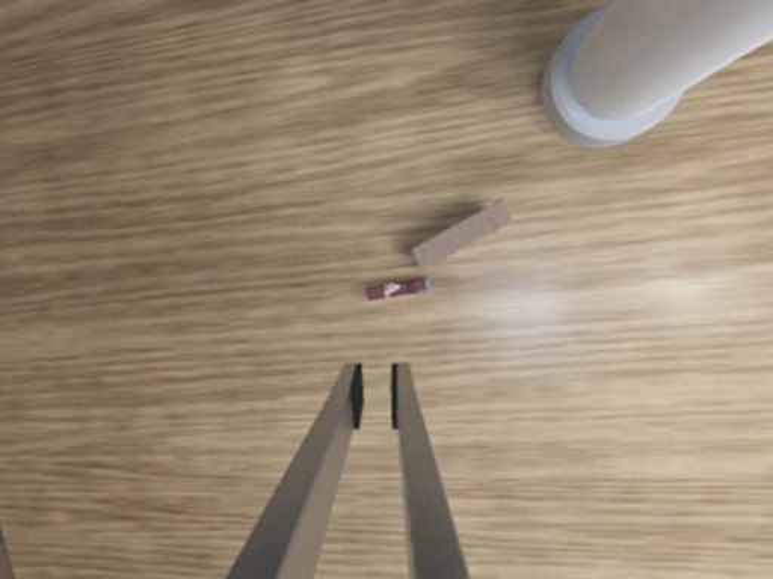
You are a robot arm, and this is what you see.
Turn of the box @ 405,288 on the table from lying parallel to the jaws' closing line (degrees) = 9
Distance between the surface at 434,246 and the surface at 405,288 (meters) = 0.05
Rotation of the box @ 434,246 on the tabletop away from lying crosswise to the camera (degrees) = 29
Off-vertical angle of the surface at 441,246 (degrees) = 90
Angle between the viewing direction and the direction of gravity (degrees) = 10
